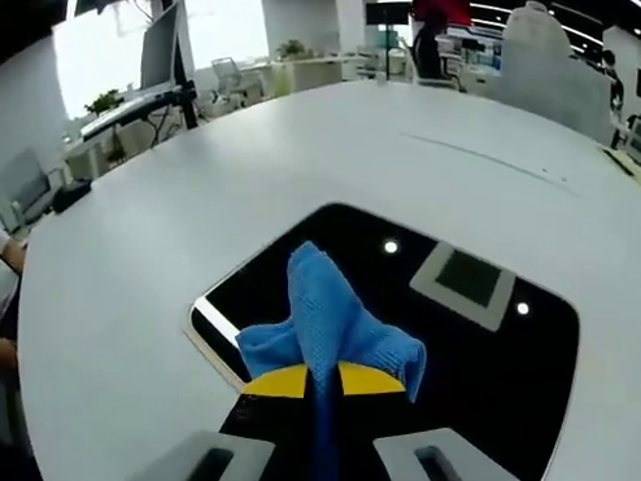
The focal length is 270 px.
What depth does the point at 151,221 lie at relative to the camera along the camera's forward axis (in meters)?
0.262

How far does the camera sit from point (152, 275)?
0.197m

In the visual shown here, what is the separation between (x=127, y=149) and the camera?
2.906 meters

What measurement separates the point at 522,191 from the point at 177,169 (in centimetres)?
47.5

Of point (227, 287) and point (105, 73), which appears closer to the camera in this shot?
point (227, 287)

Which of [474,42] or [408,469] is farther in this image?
[474,42]

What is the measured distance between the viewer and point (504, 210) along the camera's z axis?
22.8 cm

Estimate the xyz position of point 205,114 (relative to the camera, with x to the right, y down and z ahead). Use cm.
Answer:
(-191.7, -213.8, 397.6)

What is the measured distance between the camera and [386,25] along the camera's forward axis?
2711mm

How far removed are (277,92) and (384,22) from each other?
6.212ft

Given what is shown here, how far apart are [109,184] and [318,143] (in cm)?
38.3

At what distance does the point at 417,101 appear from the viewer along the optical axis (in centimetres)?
60.1

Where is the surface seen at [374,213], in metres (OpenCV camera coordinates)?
(0.047, -0.024, 0.237)

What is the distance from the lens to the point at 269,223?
0.237m

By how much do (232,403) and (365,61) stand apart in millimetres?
4831

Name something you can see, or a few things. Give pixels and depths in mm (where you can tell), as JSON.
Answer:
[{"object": "mirror", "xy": [449, 341]}, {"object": "worktop", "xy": [138, 263], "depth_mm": 209}, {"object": "cloth", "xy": [326, 315], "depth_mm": 120}]

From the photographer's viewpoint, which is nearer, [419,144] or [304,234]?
[304,234]

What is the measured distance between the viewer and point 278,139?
412 mm
